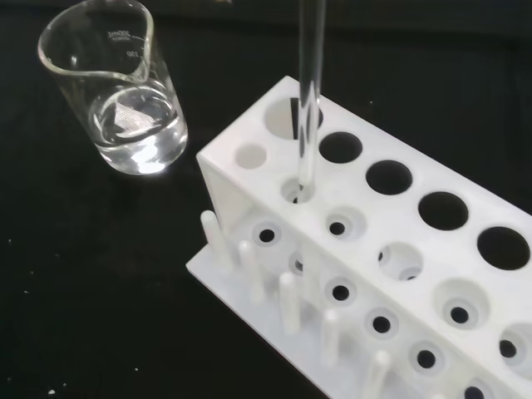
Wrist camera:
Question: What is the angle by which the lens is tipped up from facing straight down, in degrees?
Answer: about 32°

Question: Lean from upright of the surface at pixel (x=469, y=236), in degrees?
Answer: about 89°

